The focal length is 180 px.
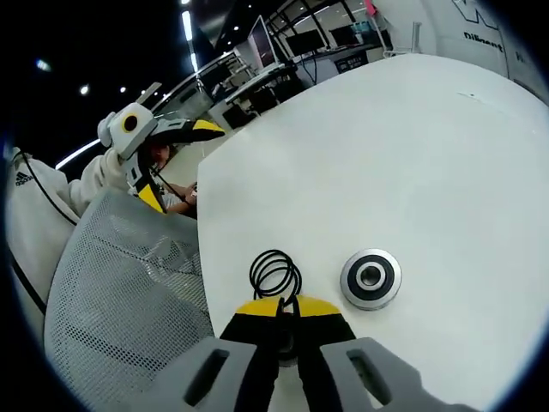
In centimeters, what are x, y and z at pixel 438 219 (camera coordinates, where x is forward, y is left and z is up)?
(10.9, -12.9, -0.7)

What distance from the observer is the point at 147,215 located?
0.23 m

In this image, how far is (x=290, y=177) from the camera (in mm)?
238

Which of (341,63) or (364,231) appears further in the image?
(341,63)

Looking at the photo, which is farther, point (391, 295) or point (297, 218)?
point (297, 218)

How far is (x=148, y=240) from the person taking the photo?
0.666 ft

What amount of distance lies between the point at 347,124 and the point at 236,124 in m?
3.92

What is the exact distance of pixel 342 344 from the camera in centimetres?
5.2

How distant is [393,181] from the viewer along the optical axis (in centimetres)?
15.5

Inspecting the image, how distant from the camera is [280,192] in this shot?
228 millimetres

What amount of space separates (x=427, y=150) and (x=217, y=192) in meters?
0.33

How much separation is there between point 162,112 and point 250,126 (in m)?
5.88

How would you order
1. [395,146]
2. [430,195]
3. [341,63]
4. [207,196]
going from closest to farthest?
[430,195], [395,146], [207,196], [341,63]

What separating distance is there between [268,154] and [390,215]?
233mm

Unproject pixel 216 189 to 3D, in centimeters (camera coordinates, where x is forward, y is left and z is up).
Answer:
(33.0, 12.6, 4.2)

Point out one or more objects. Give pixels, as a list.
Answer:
- loose rubber rings (276,272)

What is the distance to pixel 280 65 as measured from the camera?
513mm

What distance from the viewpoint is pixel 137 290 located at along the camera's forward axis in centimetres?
14.2
